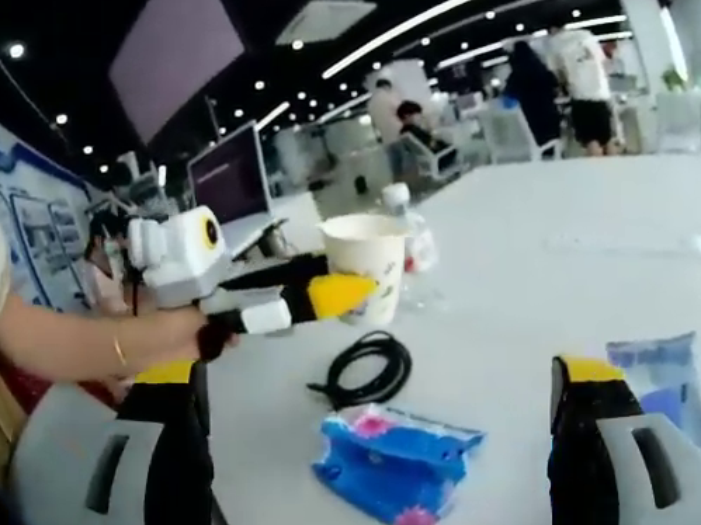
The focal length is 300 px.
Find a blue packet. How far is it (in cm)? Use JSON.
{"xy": [396, 462], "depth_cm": 17.5}
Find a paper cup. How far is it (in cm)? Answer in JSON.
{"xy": [363, 243], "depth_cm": 20.6}
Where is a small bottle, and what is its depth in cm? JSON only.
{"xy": [422, 257], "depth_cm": 38.2}
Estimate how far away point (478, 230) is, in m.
0.59
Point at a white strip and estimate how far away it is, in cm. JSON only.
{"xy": [453, 4], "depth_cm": 307.7}
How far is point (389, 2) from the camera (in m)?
2.90
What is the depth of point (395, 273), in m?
0.22
